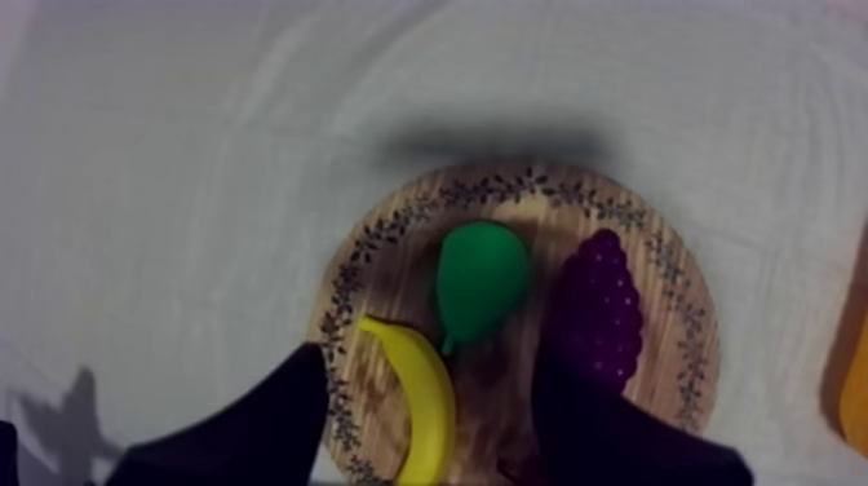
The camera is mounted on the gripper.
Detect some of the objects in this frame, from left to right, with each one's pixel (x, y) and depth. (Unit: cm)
1. round wooden plate: [385, 266], 36.8 cm
2. yellow toy banana: [425, 381], 33.5 cm
3. green toy pear: [483, 270], 31.8 cm
4. purple toy grapes: [594, 317], 30.2 cm

